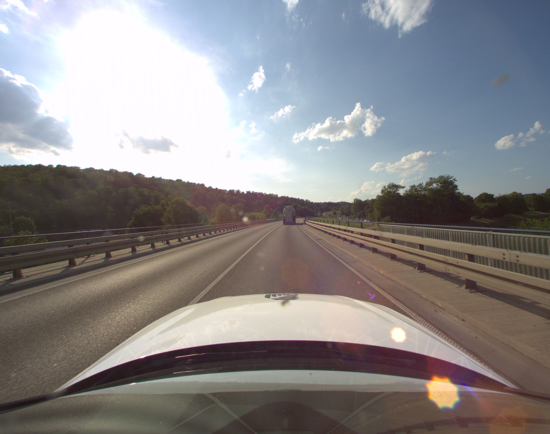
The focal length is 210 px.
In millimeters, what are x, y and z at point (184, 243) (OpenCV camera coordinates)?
(-5199, 1524, 11331)

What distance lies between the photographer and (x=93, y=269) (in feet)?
18.7

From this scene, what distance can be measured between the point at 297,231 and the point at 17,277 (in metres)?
16.4

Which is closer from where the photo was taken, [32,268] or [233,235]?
[32,268]

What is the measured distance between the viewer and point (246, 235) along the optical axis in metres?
15.4

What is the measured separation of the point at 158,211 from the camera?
6874 centimetres

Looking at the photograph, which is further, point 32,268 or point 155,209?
point 155,209

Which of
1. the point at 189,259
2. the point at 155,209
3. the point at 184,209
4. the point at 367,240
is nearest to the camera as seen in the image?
the point at 189,259

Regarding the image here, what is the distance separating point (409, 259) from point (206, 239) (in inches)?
435

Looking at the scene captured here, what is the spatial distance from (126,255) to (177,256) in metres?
2.08

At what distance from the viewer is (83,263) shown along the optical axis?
20.3 feet

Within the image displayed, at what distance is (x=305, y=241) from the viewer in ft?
38.3

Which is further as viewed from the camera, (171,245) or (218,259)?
(171,245)

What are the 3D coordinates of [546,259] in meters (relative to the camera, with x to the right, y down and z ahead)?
(3.40, 0.55, 2.62)

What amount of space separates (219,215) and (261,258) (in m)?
67.5

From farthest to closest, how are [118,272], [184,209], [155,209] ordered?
[155,209] → [184,209] → [118,272]

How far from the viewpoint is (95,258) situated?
7.13 meters

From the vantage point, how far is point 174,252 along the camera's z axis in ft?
27.1

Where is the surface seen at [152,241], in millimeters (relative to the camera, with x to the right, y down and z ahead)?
(-7468, 1516, 12134)

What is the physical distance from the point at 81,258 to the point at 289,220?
114 ft

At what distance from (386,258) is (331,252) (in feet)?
7.33

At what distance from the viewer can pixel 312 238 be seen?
13178 millimetres

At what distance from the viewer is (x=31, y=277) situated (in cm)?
488
